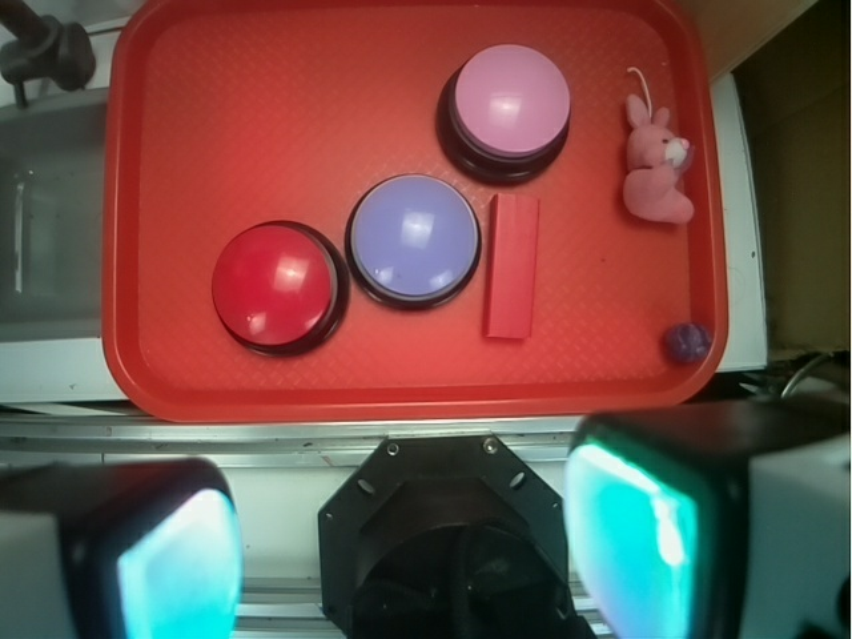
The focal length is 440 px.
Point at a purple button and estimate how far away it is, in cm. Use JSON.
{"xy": [413, 240], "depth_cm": 24.7}
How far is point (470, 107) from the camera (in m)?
0.248
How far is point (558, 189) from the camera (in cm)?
28.0
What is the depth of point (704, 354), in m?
0.265
